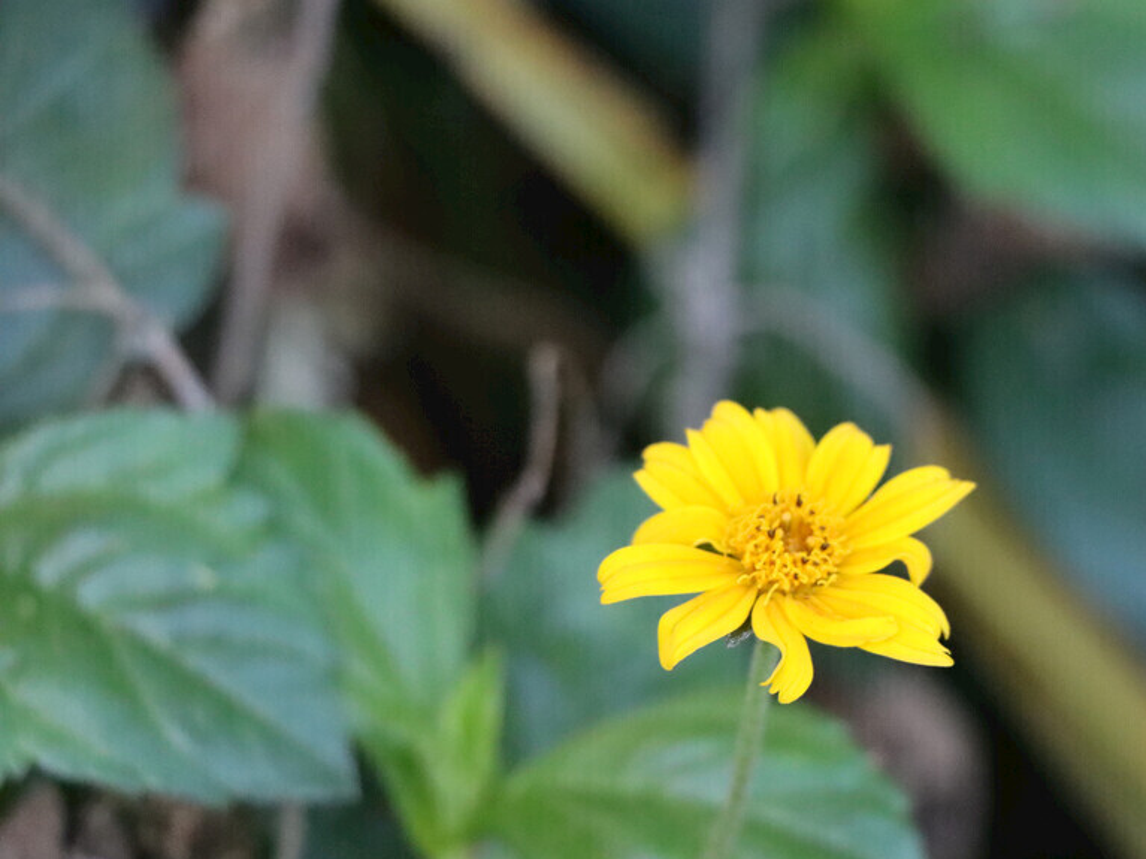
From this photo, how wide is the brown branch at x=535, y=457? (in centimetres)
Roughly 0.2 cm.
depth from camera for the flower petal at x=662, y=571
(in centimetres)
Somewhere near 11.6 cm.
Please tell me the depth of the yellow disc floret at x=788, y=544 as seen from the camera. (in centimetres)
About 12.1 cm.
